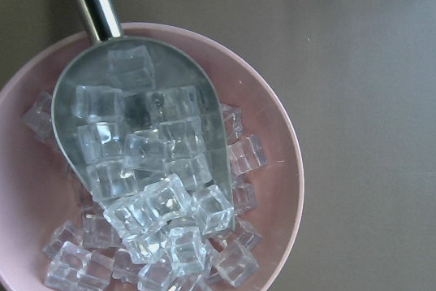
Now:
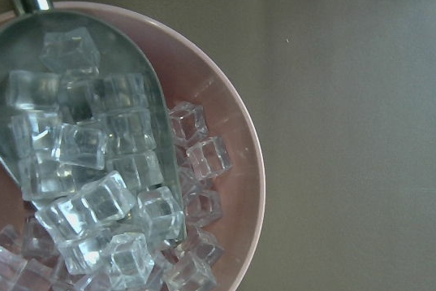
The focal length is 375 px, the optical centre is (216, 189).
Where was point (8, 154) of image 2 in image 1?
[77, 161]
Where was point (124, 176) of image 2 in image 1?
[181, 177]
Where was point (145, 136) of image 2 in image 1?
[197, 140]
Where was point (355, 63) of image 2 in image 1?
[369, 59]
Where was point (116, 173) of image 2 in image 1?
[176, 176]
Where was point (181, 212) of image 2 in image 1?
[232, 208]
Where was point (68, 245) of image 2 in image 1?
[133, 239]
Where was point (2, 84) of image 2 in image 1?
[70, 99]
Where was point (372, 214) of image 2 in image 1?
[382, 198]
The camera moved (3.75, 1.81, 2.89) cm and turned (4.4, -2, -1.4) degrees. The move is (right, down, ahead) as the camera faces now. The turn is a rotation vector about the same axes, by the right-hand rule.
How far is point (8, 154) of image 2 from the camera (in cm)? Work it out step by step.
Same point in image 1: (77, 161)
Lens distortion: small
With the camera's turn undone = (77, 161) rotated by (-4.4, 2, 1.4) degrees = (92, 187)
Disparity in x = 92 − 8 = 84 px
Pixels from centre = 92 − 216 = -124 px
Depth = (focal length × move right − pixels from centre × move ahead) / disparity = (375 × 3.75 − (-124) × 2.89) / 84 = (1406.25 − (-358.36)) / 84 = 1764.61 / 84 = 21.0 cm
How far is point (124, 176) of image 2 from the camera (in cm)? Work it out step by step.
Same point in image 1: (181, 177)
Lens distortion: small
With the camera's turn undone = (181, 177) rotated by (-4.4, 2, 1.4) degrees = (194, 205)
Disparity in x = 194 − 124 = 70 px
Pixels from centre = 194 − 216 = -22 px
Depth = (focal length × move right − pixels from centre × move ahead) / disparity = (375 × 3.75 − (-22) × 2.89) / 70 = (1406.25 − (-63.58)) / 70 = 1469.83 / 70 = 21.0 cm
